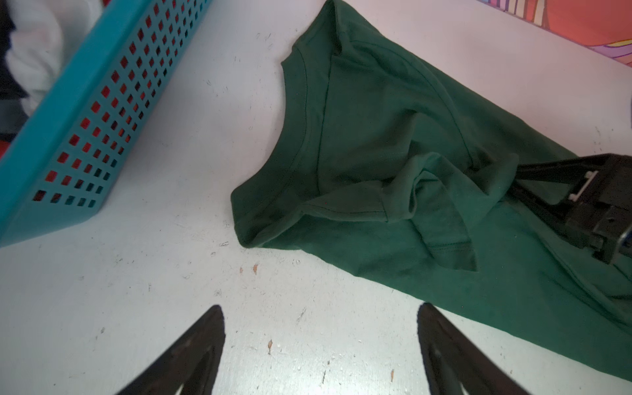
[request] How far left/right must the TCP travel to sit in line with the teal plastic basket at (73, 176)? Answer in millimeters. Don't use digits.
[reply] left by one hundred forty-eight millimetres
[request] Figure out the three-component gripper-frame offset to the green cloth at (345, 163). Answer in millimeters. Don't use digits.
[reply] right by thirty-two millimetres, up by eleven millimetres, forward by one hundred fifty-seven millimetres
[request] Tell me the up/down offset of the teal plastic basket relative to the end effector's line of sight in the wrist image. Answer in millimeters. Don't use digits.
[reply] up by thirty-six millimetres
